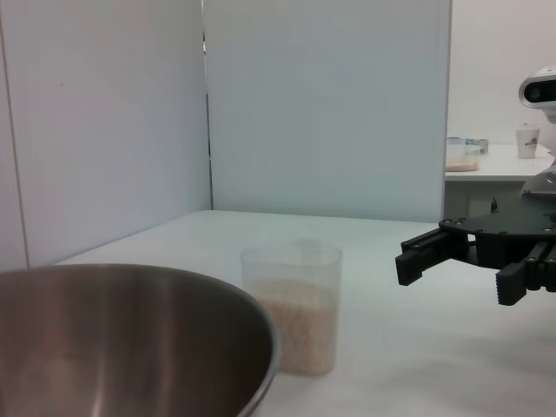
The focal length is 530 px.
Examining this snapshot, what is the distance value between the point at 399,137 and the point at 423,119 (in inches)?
1.60

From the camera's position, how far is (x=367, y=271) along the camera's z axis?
0.544m

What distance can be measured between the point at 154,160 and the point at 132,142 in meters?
0.054

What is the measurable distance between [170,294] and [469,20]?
6.177 ft

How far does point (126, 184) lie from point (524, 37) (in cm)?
163.3

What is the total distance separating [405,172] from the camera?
2.470 feet

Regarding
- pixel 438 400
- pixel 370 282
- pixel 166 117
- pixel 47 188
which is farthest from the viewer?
pixel 166 117

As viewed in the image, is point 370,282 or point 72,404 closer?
point 72,404

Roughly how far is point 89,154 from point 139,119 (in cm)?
10.4

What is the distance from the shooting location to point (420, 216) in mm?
759

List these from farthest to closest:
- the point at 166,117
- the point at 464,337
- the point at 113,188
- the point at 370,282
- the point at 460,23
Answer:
the point at 460,23, the point at 166,117, the point at 113,188, the point at 370,282, the point at 464,337

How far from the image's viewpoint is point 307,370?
1.139ft

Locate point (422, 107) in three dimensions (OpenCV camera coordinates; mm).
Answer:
(205, -141, 725)

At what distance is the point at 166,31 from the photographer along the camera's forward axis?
781 mm

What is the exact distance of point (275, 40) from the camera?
0.803 metres

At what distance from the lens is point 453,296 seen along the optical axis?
1.530 feet

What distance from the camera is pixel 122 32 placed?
2.295ft

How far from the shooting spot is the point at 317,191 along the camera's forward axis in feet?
2.692

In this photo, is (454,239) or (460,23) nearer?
(454,239)

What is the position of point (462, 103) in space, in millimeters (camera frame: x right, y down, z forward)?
(698, -393, 1958)

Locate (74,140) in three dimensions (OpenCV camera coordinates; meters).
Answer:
(-0.237, -0.084, 0.637)

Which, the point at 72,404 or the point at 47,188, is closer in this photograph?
the point at 72,404

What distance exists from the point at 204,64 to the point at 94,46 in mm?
247
